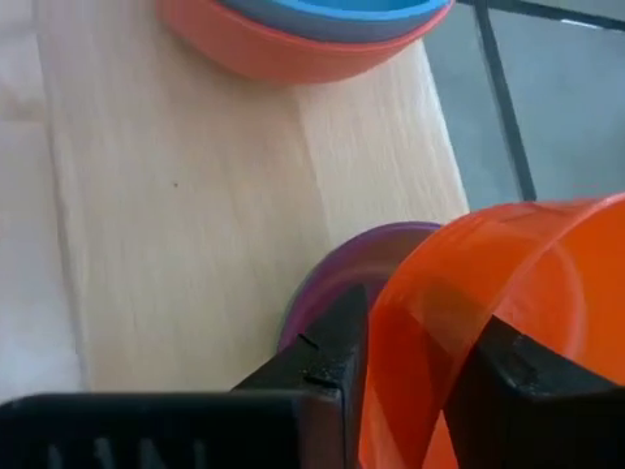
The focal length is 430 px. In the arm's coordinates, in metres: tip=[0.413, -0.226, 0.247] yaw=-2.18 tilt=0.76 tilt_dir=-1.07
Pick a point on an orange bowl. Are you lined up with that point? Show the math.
Orange bowl: pixel (261, 52)
Going straight down, the gripper lands at: (404, 306)
Error right in the picture ≈ -0.038 m
Error up in the picture ≈ 0.096 m
Picture right, in the arm's axes = (cos(yaw), sin(yaw)) = (cos(-2.18), sin(-2.18)) = (-0.572, -0.820)
Picture up, in the arm's axes = (-sin(yaw), cos(yaw)) = (0.820, -0.572)
Move = error right * picture right + error up * picture up = -0.038 * (-0.572, -0.820) + 0.096 * (0.820, -0.572) = (0.100, -0.024) m
New position = tip + move = (0.413, -0.226) + (0.100, -0.024) = (0.513, -0.250) m
Length of the move = sqrt(0.100^2 + (-0.024)^2) = 0.103 m
Lined up (within 0.02 m)? 0.103 >= 0.02, so no
